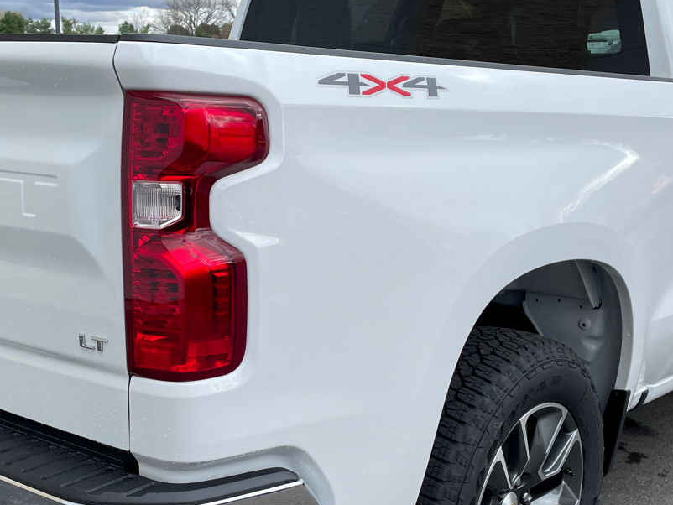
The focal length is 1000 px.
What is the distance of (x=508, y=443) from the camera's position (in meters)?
2.43

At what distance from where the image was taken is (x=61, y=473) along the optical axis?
173 cm

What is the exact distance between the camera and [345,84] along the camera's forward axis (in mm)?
1852

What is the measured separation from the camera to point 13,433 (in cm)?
191

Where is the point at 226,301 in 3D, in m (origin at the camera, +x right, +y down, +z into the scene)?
(-0.19, 0.08, 1.68)

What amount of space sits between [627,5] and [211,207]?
1.94m

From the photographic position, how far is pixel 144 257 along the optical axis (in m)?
1.65

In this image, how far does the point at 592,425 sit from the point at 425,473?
705mm

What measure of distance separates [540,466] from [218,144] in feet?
4.40

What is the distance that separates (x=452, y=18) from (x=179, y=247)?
2.12 meters

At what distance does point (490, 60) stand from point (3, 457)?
7.55ft

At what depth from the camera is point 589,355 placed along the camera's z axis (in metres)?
2.94

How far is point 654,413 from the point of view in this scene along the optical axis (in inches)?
183

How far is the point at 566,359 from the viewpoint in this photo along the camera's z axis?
2.48 m

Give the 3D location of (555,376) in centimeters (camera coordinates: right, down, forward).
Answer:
(53, 30, 242)

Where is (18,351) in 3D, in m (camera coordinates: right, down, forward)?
(-0.60, 0.19, 1.89)

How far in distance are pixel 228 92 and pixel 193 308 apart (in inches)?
14.1

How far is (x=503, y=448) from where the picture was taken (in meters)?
2.42
